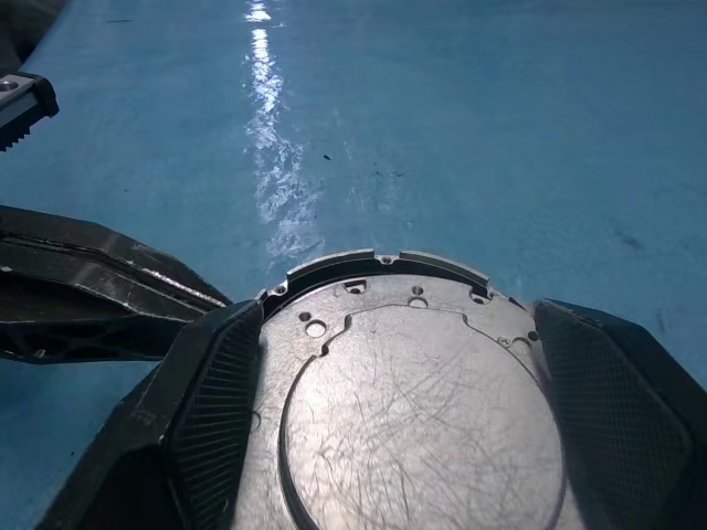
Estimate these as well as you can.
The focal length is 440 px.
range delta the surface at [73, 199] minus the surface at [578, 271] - 0.028 meters
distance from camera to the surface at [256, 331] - 0.098 meters
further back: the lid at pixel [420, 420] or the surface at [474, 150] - the surface at [474, 150]
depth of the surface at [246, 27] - 0.348 meters
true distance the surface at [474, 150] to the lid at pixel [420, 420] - 0.189 meters
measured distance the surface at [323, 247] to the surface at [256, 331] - 0.095 meters
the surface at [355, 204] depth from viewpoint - 0.208 meters
